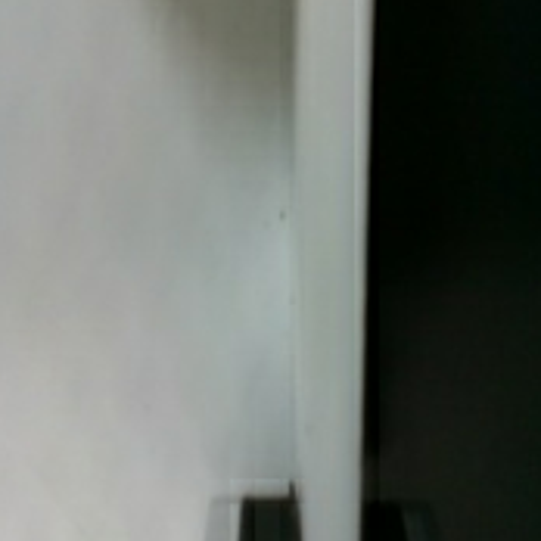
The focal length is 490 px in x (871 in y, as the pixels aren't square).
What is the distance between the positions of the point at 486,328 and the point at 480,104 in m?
0.023

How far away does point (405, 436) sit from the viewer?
10.5cm

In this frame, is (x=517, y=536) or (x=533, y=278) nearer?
(x=533, y=278)

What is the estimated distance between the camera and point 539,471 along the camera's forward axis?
9.9 centimetres

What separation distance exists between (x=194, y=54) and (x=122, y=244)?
2.5 cm

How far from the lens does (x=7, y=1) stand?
0.297ft

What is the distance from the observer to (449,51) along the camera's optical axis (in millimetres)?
81

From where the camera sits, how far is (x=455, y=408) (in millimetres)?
95

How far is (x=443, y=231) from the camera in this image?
0.282ft

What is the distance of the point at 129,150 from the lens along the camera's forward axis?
0.095 meters

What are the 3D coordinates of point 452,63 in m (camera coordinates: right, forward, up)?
(0.030, 0.081, 0.019)

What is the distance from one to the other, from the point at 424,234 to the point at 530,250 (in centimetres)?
1.9

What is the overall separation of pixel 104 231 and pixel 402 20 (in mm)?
60

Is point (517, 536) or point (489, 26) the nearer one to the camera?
point (489, 26)

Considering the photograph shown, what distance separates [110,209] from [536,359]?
0.083 meters

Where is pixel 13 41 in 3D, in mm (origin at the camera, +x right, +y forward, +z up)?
(-47, 92, 23)

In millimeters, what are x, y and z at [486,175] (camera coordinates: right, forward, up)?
(37, 84, 9)

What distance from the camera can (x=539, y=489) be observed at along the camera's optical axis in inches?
4.01

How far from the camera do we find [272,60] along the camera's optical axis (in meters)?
0.094
